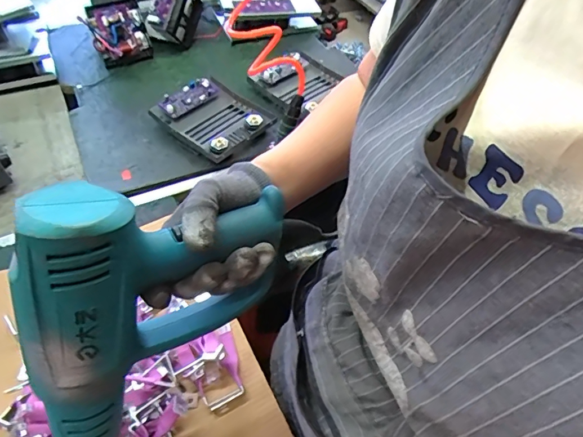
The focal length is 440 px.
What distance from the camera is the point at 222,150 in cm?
72.8

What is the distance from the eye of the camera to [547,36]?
0.630ft

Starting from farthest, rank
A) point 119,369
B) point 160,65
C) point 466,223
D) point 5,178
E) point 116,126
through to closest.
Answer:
point 160,65
point 116,126
point 5,178
point 119,369
point 466,223

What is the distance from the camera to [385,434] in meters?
0.318

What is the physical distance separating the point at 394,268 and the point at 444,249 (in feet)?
0.132

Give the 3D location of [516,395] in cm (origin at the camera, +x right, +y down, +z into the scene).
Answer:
(10.0, 7.9, 19.8)

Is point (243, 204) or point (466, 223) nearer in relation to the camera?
point (466, 223)

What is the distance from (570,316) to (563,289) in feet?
0.039

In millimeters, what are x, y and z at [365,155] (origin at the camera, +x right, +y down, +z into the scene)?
(45, -38, 266)

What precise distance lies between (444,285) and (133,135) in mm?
673

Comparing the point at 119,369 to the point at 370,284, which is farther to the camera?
the point at 119,369

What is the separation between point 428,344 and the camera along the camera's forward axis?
245 mm

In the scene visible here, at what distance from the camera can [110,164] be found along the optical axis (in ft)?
2.414

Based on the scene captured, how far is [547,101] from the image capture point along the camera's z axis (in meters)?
0.187

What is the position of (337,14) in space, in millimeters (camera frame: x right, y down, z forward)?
(126, -568, 1221)

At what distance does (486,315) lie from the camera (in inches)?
8.25

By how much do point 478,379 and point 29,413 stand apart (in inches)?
15.02

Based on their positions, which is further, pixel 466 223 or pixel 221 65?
pixel 221 65

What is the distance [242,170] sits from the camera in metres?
0.370

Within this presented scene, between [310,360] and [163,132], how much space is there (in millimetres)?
543

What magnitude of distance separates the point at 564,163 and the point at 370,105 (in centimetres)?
12.9

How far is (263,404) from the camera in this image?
0.488 metres

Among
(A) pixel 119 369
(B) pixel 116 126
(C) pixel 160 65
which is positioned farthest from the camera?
(C) pixel 160 65
